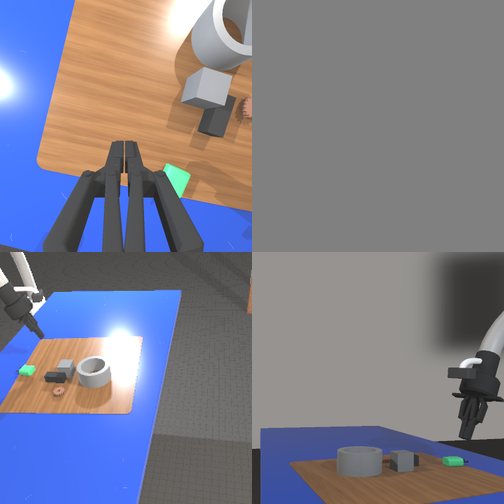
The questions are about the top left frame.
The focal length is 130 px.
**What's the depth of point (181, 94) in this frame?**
That's 0.214 m.

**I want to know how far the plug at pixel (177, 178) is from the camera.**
Somewhere near 0.194 m.

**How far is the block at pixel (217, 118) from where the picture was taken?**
0.193 m, roughly.

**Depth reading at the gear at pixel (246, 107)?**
0.211 m.

